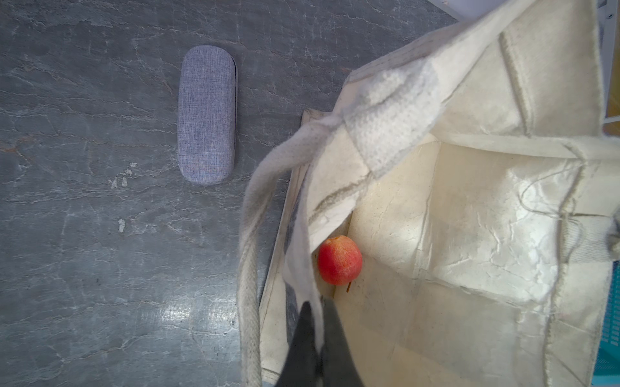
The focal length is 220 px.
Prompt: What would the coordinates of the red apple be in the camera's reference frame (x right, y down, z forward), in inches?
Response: (1.3, 3.4, 11.1)

